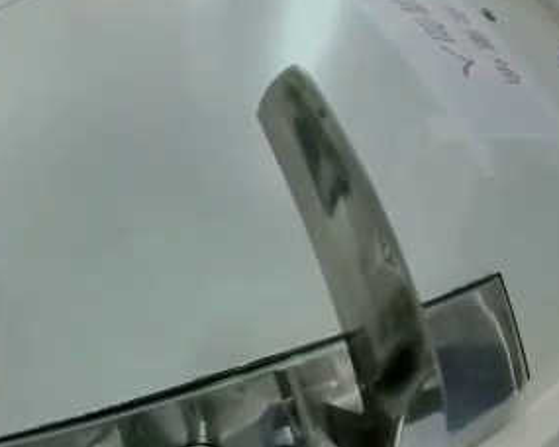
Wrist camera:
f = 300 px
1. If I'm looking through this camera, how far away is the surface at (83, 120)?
0.167 metres
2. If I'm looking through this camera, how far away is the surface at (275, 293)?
0.142 metres
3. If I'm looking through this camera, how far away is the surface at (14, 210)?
0.133 metres
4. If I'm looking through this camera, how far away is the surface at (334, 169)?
0.091 metres
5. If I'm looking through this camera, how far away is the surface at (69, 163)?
0.152 metres
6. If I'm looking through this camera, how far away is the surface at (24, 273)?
0.119 metres
